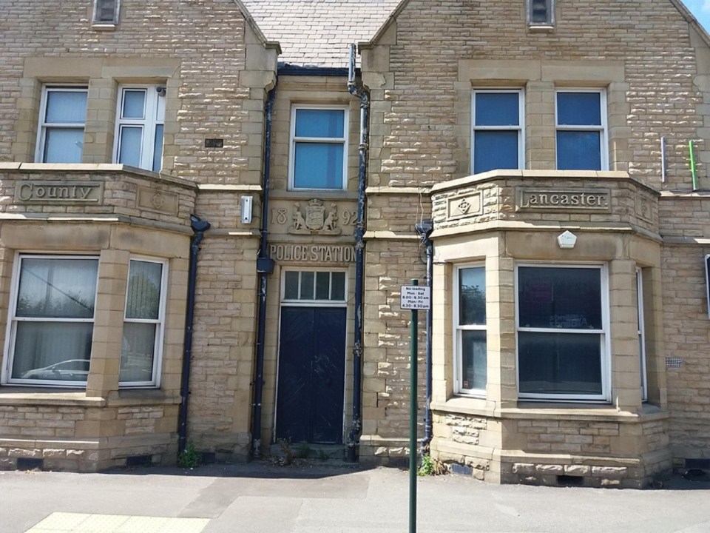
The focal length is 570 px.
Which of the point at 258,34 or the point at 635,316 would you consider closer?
the point at 635,316

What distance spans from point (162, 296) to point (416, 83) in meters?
5.38

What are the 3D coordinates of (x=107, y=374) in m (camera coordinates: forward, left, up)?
(8.08, 3.50, -1.53)

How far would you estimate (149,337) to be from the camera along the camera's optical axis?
29.0ft

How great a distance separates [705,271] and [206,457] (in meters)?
8.17

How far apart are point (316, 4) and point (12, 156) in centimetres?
669

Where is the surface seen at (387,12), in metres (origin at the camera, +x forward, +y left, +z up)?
(11.97, -0.67, 5.33)

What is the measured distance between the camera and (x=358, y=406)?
8.95 m

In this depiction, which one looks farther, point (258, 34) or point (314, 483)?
point (258, 34)

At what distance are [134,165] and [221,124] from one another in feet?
5.50

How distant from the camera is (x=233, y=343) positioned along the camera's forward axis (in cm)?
900

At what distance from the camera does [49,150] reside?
9789 millimetres

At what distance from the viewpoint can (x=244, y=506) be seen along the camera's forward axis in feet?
21.3

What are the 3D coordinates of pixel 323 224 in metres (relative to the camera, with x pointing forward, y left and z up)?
(9.48, 0.52, 0.69)

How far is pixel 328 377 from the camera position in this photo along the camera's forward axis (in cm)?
941

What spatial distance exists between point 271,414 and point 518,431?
3.88 metres

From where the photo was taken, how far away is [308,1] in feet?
40.1

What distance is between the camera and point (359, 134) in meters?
9.71

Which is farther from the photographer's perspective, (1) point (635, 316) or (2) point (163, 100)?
(2) point (163, 100)

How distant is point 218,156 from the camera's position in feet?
31.1

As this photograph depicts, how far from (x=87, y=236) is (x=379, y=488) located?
17.9 feet
